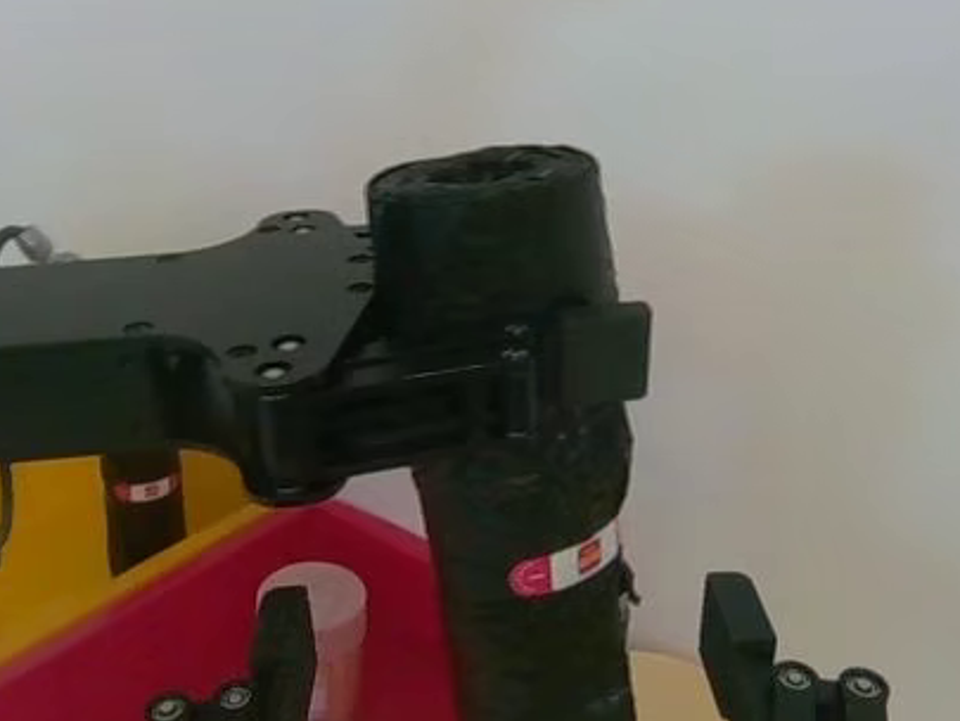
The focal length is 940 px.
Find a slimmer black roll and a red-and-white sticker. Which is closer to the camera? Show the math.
Slimmer black roll: pixel (491, 235), depth ≈ 16.1 cm
Red-and-white sticker: pixel (574, 565), depth ≈ 19.6 cm
Depths: 16.1 < 19.6
Answer: slimmer black roll
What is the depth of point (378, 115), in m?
0.426
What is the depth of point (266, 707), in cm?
14.8
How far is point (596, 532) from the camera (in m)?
0.195
